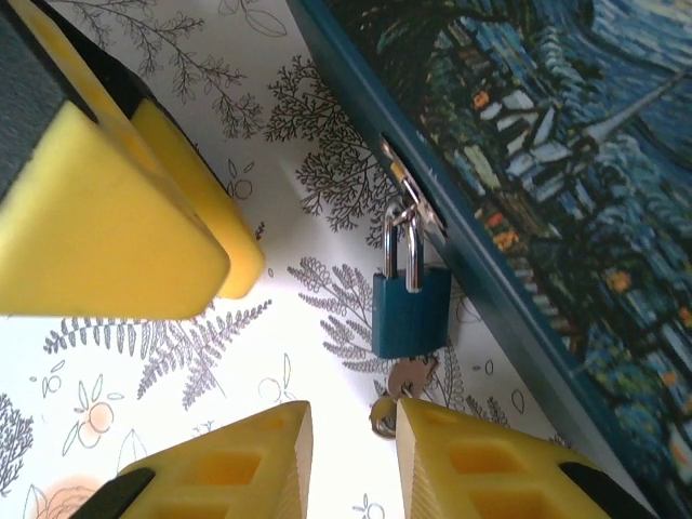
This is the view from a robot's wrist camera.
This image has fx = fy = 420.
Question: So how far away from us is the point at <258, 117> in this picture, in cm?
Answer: 15.9 centimeters

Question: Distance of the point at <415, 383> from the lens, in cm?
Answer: 13.6 centimeters

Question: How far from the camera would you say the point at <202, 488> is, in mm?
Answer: 60 millimeters

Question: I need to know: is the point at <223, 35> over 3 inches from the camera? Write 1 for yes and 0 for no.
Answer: 1

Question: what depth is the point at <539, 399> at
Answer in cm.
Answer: 12.2 centimeters

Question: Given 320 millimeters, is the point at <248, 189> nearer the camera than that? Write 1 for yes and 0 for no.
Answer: 1

